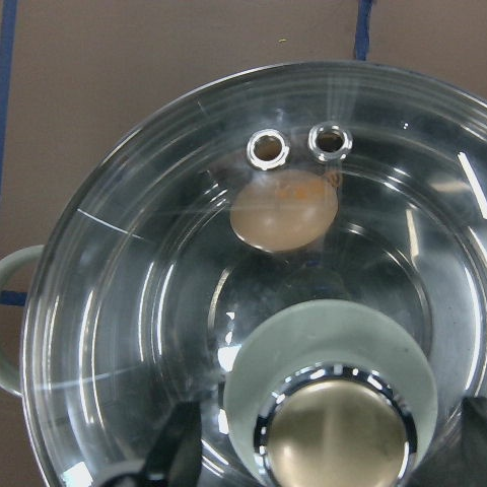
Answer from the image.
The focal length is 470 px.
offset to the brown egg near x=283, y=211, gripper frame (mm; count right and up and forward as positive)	(-18, 67, 92)
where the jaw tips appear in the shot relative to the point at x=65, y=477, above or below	above
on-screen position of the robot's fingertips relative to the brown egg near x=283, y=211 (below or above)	below
